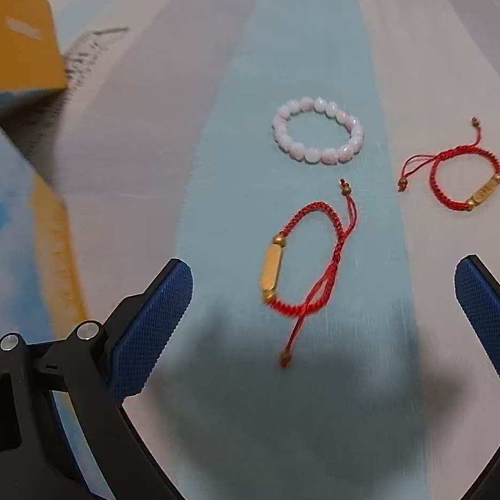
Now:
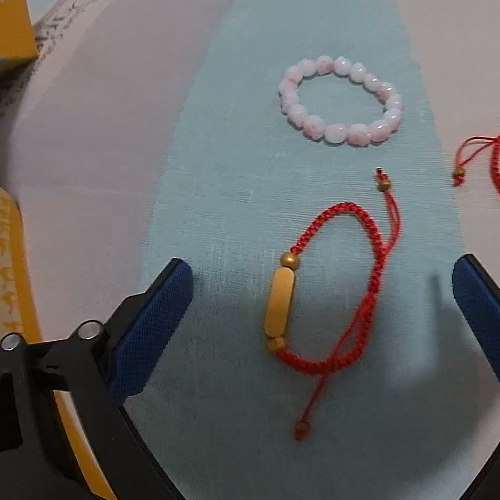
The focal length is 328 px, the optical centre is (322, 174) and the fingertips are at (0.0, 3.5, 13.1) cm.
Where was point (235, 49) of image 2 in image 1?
[239, 90]
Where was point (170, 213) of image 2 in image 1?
[195, 211]
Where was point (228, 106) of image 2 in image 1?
[235, 135]
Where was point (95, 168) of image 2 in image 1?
[133, 180]
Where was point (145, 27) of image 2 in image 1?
[165, 69]
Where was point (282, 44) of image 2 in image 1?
[275, 87]
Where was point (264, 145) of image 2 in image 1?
[261, 164]
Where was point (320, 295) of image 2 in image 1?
[299, 262]
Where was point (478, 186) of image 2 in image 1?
[418, 191]
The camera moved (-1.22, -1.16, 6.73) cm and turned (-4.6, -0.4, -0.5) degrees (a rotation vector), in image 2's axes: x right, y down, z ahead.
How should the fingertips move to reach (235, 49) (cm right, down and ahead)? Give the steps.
Match in image 1: (239, 90)
Lens distortion: too large to triangulate
Depth ≈ 21.1 cm
Right of the camera ≈ -6.1 cm
Down from the camera ≈ -8.7 cm
Offset = (right, down, depth) − fingertips = (-6.1, -8.7, 21.1) − (0.0, 3.5, 13.1) = (-6.1, -12.2, 8.0) cm
Would the fingertips close on that exact spot? no
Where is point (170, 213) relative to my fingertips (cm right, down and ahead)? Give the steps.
Match in image 1: (195, 211)
Lens distortion: large, but it mostly cancels out here
Corrected for the turn = (195, 211) rotated by (4.6, 0.4, 0.5) degrees = (198, 183)
Shift in y = 183 − 213 = -30 px
Pixels from centre = 183 − 174 = 9 px
Depth = (focal length × move down − pixels from centre × move ahead) ÷ shift = (328 × (-1.16) − 9 × 6.73) ÷ (-30) = (-380.48 − 60.57) ÷ (-30) = -441.05 ÷ (-30) = 14.7 cm
Right of the camera ≈ -7.4 cm
Down from the camera ≈ 1.9 cm
Offset = (right, down, depth) − fingertips = (-7.4, 1.9, 14.7) − (0.0, 3.5, 13.1) = (-7.4, -1.6, 1.6) cm
Would the fingertips close on that exact spot? no
